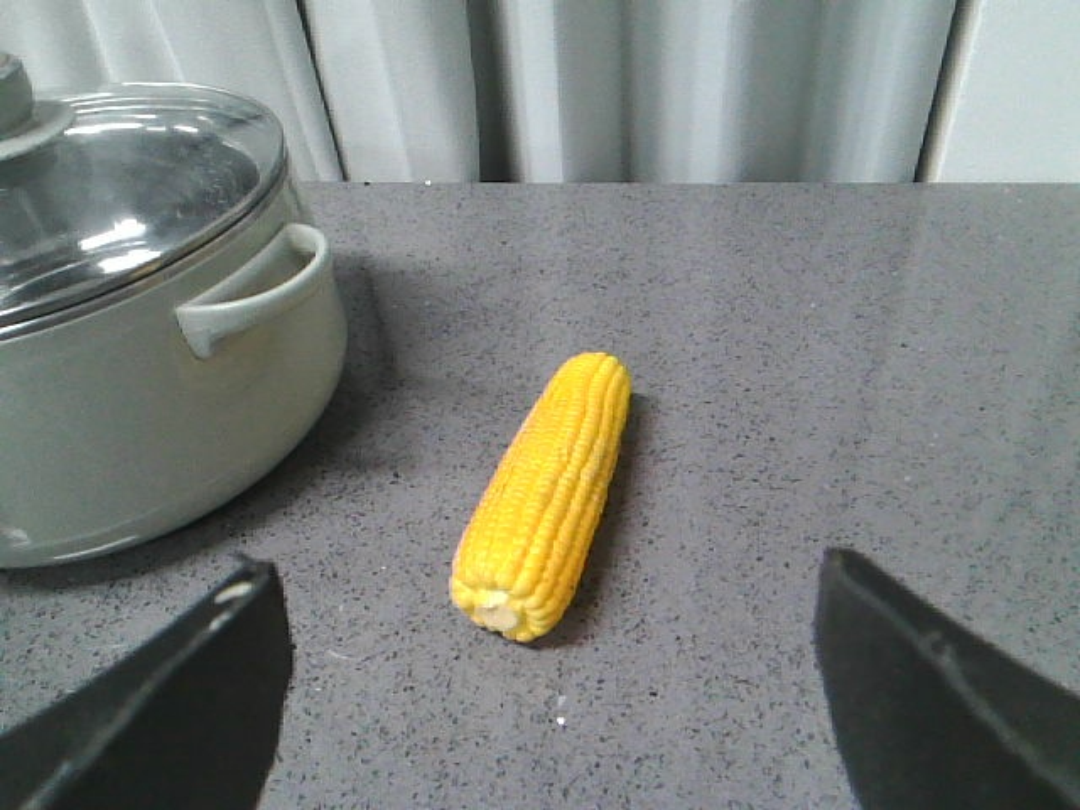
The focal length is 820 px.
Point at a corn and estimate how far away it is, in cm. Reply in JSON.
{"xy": [518, 561], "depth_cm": 31.4}
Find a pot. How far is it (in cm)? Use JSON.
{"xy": [174, 316], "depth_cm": 31.2}
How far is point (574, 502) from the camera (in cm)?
34.1
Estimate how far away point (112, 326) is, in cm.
29.8
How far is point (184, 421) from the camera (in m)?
0.334
